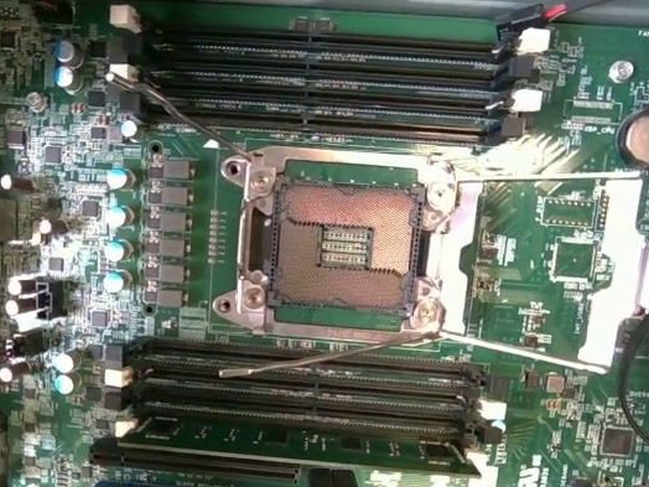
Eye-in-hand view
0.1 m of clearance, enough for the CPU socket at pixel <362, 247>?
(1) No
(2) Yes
(2) Yes
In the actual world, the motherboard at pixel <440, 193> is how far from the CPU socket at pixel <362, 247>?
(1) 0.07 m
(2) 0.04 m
(2) 0.04 m
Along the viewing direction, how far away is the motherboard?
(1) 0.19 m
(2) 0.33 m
(1) 0.19 m
